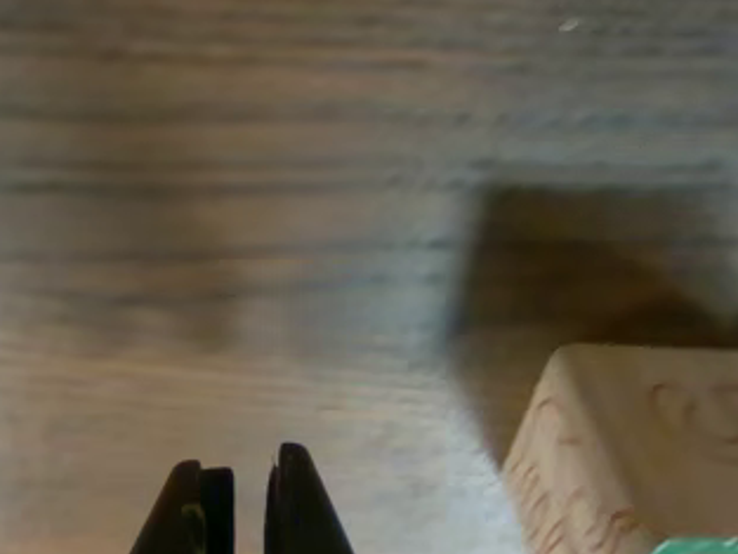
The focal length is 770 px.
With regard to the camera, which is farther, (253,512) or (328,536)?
(253,512)

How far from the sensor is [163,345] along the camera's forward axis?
0.103m

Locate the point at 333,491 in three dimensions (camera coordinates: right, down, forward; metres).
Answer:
(-0.006, 0.035, 0.127)

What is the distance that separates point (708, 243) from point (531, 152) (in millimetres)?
28

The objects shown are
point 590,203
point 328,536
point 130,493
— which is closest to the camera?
point 328,536

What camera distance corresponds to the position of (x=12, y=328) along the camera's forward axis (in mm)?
97

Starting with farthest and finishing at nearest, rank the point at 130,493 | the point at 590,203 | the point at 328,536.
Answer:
1. the point at 130,493
2. the point at 590,203
3. the point at 328,536

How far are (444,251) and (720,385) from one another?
0.041 meters

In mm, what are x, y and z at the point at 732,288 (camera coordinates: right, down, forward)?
(46, 1, 111)

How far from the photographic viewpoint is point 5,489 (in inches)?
4.60

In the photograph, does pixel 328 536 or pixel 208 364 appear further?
pixel 208 364

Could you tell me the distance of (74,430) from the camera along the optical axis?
111mm

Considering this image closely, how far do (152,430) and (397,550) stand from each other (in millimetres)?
51

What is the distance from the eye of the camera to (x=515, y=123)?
91 millimetres

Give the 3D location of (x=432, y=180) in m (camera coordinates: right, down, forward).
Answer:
(0.007, -0.012, 0.093)

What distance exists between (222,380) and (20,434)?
0.033 m

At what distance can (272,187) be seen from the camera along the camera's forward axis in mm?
90

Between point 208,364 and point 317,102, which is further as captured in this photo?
point 208,364

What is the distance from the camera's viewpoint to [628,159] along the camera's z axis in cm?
9.6

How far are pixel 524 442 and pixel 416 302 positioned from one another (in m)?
0.031

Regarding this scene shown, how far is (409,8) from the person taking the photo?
0.080 meters

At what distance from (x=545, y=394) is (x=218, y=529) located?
0.162 ft

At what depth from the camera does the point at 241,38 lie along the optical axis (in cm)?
7.9
